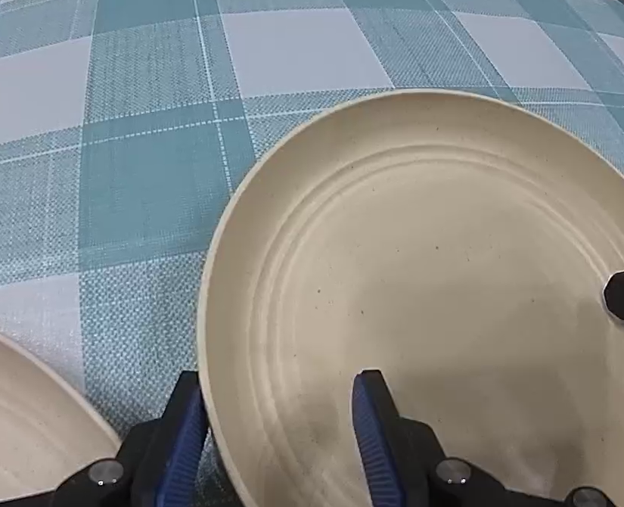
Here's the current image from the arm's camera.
The estimated depth of the spot at pixel (409, 29) from the camera is 249 mm.
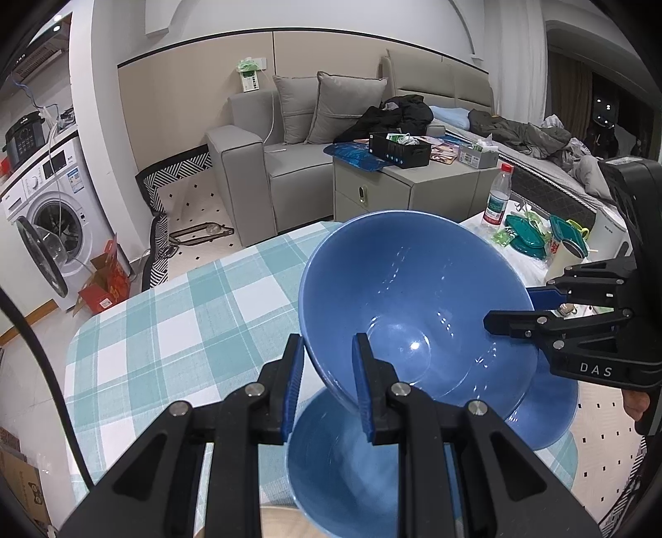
The estimated depth of the spot at pixel (478, 445) from the camera is 49 mm.
